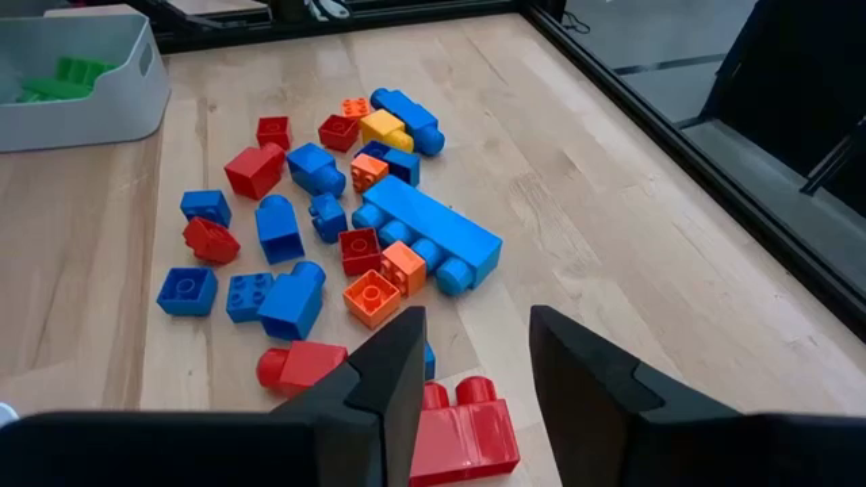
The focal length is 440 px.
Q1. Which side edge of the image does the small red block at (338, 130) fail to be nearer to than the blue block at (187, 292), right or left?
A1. Left

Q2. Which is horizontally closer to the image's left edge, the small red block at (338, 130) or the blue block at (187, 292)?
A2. The blue block

